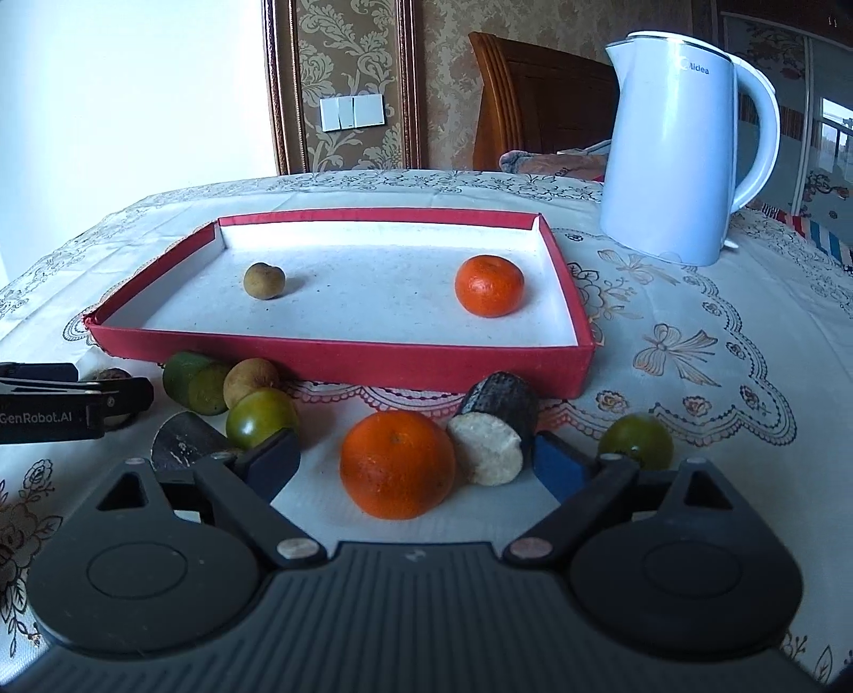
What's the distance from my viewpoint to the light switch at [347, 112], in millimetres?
897 millimetres.
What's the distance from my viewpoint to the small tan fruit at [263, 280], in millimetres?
268 millimetres.
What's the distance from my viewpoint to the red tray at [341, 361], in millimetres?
190 millimetres.
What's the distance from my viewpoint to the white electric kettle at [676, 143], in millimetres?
279 millimetres.
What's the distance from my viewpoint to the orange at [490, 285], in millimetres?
233 millimetres.
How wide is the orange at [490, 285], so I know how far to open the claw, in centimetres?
Around 4.4 centimetres across.
